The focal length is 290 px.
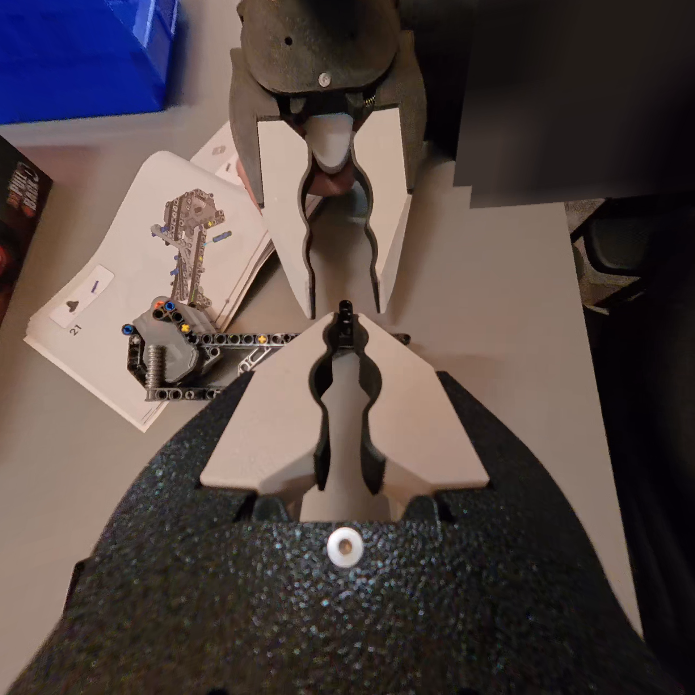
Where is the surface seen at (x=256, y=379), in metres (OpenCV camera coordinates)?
(-0.029, 0.010, 0.093)

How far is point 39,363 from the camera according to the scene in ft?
0.699

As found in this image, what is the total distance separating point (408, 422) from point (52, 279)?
30.7 centimetres

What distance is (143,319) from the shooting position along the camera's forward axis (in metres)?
0.171

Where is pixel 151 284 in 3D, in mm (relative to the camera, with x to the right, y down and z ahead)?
(-153, -49, 227)

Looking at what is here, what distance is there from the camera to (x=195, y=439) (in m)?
0.073

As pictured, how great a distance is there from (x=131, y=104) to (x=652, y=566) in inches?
22.35

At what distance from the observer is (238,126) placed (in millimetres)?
147

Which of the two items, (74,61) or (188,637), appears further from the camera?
(74,61)

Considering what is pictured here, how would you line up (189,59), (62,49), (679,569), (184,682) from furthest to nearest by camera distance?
(189,59) > (62,49) > (679,569) > (184,682)

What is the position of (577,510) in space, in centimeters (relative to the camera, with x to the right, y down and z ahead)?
(13.9, 9.9, 17.7)

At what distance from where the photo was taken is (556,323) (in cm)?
21.4

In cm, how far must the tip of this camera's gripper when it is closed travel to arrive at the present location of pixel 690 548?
24.8

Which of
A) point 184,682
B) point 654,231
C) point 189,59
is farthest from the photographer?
point 189,59

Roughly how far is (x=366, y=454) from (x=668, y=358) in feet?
0.815

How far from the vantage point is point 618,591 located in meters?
0.164

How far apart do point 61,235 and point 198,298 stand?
145 mm

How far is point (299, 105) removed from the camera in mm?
146

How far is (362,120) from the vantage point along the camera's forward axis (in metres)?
0.157

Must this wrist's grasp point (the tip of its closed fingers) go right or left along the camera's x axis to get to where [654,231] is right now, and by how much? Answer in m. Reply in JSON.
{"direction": "right", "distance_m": 0.290}

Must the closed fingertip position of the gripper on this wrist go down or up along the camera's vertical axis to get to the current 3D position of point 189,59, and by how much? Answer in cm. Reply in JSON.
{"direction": "up", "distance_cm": 29.4}

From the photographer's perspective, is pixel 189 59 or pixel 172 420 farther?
pixel 189 59

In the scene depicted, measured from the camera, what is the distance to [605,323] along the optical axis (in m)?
0.304

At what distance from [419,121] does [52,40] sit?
0.308 m

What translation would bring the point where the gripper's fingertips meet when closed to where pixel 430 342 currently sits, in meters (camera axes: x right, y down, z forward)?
(0.060, 0.011, 0.060)

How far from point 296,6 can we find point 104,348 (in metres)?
0.237
